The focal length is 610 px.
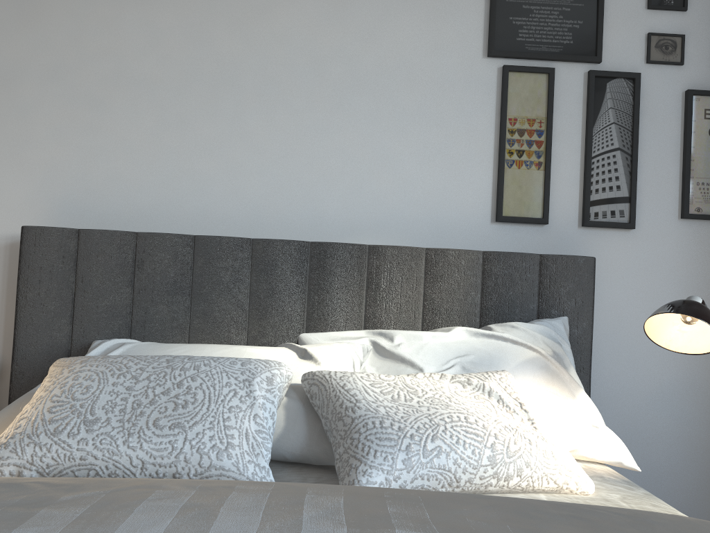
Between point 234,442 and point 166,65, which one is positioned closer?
point 234,442

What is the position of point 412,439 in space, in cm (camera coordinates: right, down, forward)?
(10, 29, 110)

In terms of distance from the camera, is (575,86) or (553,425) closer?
(553,425)

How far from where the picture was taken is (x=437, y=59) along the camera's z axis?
1.98 meters

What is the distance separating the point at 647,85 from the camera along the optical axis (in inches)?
78.2

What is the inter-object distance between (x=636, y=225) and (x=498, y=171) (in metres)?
0.48

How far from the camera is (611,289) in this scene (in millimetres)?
1961

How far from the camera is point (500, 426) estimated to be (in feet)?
3.92

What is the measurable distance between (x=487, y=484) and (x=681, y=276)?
1.22 metres

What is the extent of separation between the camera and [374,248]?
5.88 ft

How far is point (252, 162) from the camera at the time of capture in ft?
6.43

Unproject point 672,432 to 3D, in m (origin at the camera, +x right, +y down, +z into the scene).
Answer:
(1.01, 0.49, 1.95)

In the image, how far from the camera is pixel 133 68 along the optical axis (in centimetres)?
196

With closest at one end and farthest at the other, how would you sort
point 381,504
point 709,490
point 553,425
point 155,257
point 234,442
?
1. point 381,504
2. point 234,442
3. point 553,425
4. point 155,257
5. point 709,490

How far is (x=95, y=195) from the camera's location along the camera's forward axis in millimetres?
1948

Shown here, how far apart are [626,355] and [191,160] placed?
1.52 m

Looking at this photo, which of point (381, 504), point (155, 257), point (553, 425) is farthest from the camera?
point (155, 257)

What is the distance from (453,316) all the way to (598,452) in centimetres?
54

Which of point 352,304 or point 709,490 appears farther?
point 709,490

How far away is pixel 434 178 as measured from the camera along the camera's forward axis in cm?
197

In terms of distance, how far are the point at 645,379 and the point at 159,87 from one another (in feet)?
5.92

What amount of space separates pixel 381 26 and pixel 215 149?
2.18 ft

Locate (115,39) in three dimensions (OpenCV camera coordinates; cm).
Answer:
(-77, -76, 197)
